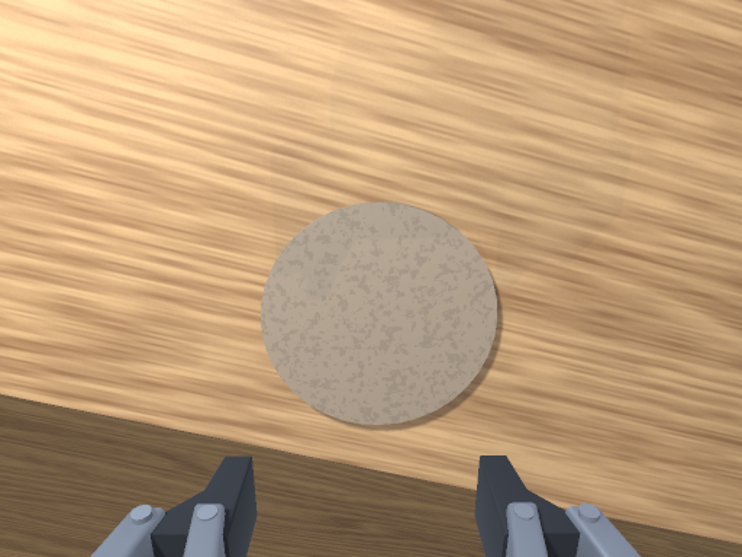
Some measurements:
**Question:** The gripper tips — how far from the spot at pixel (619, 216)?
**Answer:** Around 13.9 cm

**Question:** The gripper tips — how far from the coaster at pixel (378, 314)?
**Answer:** Around 7.4 cm

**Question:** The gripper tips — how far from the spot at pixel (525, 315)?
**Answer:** Around 10.2 cm

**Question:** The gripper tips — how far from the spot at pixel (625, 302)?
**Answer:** Around 13.3 cm

